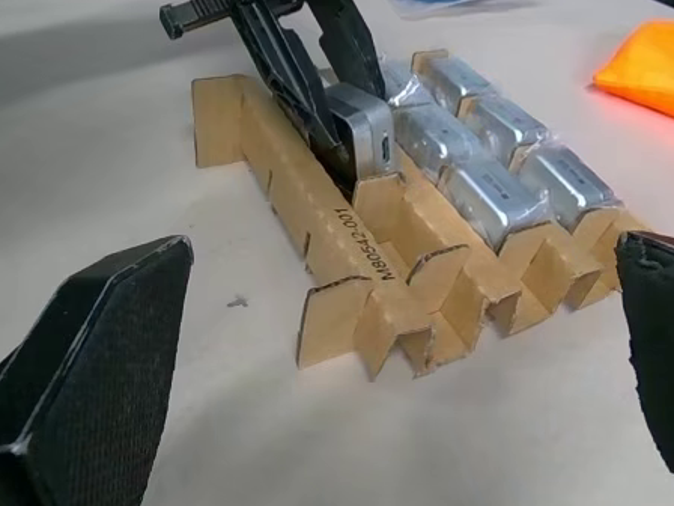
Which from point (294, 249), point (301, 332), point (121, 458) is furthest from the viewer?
point (294, 249)

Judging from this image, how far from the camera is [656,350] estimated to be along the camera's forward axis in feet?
0.28

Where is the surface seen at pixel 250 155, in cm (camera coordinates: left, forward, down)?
(4.6, 31.8, -5.2)

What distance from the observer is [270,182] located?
30.1 centimetres

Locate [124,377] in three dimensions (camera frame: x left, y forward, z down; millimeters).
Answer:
(26, 75, 15)

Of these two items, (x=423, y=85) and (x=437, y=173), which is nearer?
(x=437, y=173)

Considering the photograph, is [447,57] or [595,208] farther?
[447,57]

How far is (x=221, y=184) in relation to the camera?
0.32 meters

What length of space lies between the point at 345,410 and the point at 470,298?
0.218 feet

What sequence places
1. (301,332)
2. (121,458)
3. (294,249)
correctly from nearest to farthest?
1. (121,458)
2. (301,332)
3. (294,249)

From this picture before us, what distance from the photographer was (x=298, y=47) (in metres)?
0.26

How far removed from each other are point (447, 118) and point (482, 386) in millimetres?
132

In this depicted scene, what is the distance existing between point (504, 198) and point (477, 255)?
0.099 feet

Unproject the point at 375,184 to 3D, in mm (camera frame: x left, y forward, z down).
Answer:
(-17, 262, -30)

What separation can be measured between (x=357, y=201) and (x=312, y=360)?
71 millimetres

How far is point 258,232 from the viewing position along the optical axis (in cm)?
29.7

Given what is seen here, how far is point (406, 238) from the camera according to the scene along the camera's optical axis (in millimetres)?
275

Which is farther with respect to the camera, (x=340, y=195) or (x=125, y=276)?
(x=340, y=195)

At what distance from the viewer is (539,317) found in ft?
0.88

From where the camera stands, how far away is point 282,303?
0.881ft

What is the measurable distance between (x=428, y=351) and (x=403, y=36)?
307 millimetres

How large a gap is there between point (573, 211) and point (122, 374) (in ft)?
0.80

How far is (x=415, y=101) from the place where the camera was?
1.007ft
